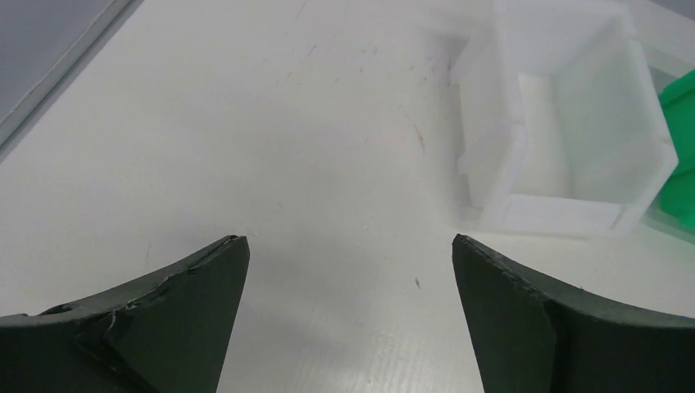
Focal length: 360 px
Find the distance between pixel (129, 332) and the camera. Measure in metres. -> 0.073
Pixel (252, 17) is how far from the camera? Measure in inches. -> 12.8
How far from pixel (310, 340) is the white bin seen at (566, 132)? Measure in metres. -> 0.289
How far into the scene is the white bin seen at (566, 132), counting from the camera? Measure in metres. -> 0.324
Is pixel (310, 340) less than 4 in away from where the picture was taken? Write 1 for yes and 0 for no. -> 0
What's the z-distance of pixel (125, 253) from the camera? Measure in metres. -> 0.241
